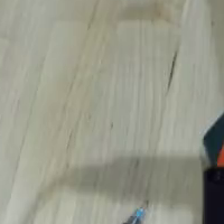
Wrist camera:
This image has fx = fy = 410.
### Give the depth of the spot at (x=12, y=83) relative to the camera.
~31.2 cm

### Along the viewing direction, how far away is the spot at (x=112, y=66)?
~29.8 cm

### I'm wondering how far the spot at (x=134, y=10) is from the spot at (x=189, y=149).
~11.1 cm

